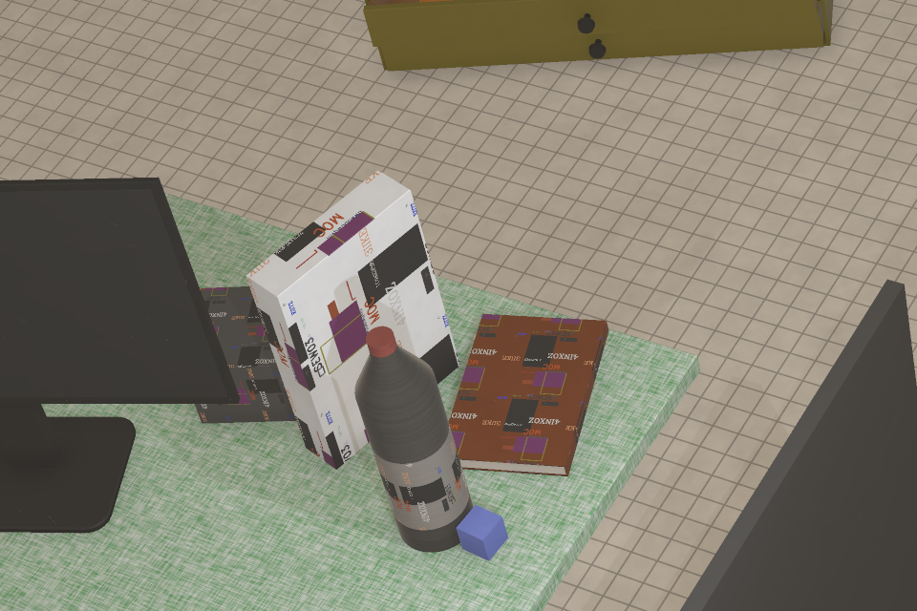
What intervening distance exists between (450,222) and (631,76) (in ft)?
1.307

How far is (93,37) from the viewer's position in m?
5.097

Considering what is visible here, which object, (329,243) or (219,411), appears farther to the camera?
(219,411)

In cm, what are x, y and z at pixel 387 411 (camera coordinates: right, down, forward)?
(-7.5, 11.3, 319.4)

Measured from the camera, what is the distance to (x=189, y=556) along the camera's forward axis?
3426 mm

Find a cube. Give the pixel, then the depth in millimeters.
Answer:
(481, 533), 3319 millimeters

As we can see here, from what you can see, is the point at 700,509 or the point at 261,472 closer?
the point at 261,472

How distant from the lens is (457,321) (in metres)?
3.596

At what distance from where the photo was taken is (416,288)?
3.423 meters

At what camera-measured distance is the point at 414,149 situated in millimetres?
4760

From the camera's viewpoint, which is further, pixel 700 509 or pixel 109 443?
pixel 700 509

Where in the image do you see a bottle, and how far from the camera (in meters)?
[412,444], 3.229 meters

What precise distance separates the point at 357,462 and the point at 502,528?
0.732ft

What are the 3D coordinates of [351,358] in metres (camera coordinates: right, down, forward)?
(-0.120, 0.060, 3.398)

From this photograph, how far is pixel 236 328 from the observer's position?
3.517 metres

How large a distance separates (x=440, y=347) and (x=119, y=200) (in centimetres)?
50.3

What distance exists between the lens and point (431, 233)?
182.07 inches

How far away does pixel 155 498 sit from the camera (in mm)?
3495

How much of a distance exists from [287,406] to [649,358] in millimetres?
423
